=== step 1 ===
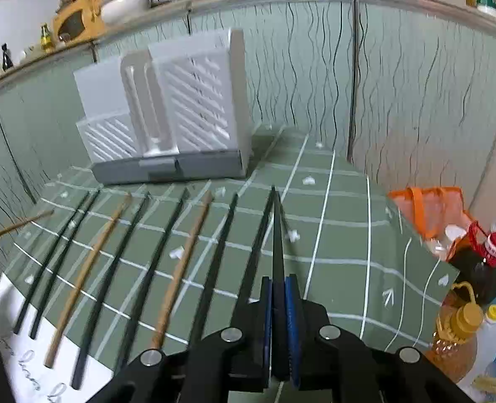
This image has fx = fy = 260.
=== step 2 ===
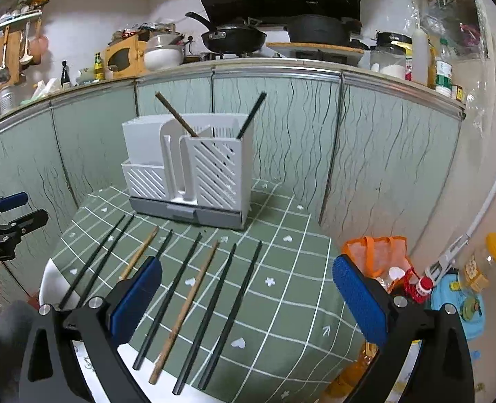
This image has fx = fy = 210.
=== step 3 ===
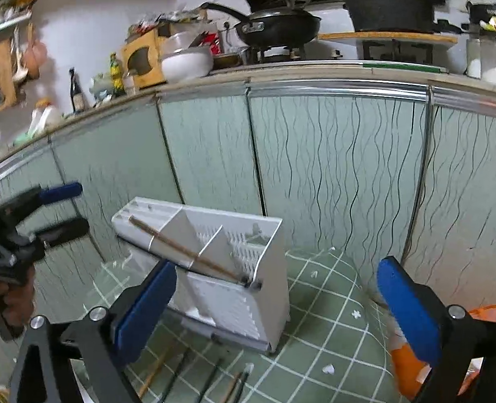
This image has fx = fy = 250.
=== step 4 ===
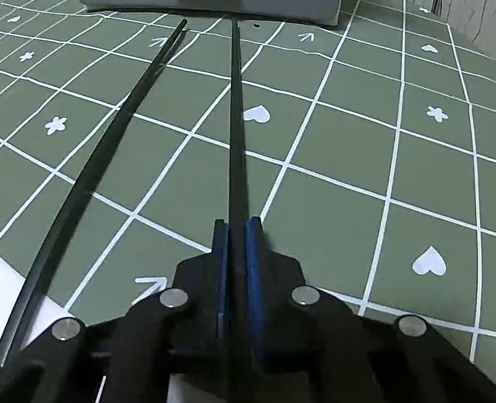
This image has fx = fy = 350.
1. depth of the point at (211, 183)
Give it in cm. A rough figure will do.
15 cm or so.
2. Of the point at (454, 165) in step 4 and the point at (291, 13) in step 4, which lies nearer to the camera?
The point at (454, 165) in step 4 is nearer.
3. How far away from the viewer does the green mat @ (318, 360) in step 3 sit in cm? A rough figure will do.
It's roughly 29 cm from the lens.
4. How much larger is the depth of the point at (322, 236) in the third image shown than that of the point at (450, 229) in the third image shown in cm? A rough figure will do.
The point at (322, 236) in the third image shown sits 28 cm further back.
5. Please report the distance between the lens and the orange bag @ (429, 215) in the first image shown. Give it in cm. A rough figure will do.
52 cm or so.
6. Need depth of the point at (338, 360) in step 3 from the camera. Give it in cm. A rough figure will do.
Maybe 28 cm.
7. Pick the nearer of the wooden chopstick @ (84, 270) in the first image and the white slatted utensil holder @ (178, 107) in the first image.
It's the wooden chopstick.
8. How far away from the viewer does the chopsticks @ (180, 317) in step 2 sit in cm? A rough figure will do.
22 cm, roughly.
